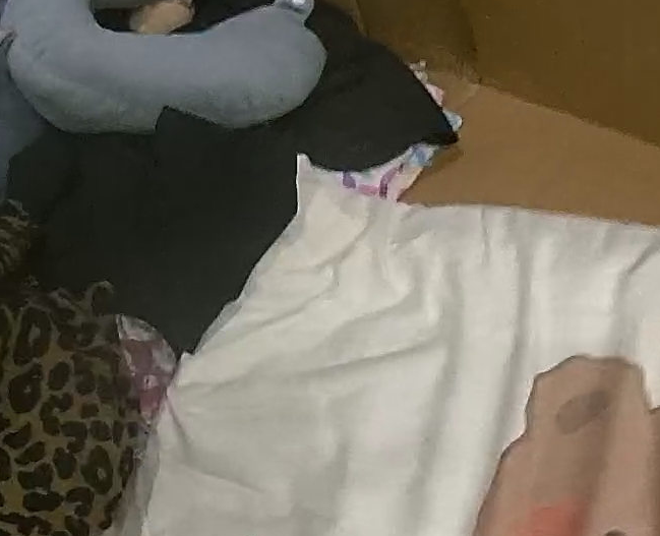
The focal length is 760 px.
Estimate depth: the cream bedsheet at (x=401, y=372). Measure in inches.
The depth is 18.1 inches.

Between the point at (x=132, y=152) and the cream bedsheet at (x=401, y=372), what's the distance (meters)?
roughly 0.269 meters

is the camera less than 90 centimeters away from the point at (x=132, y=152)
Yep

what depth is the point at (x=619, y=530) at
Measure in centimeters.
Its depth is about 33.7 centimeters.

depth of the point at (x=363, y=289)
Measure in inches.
Roughly 20.3 inches.

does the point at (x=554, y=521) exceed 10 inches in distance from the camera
Yep

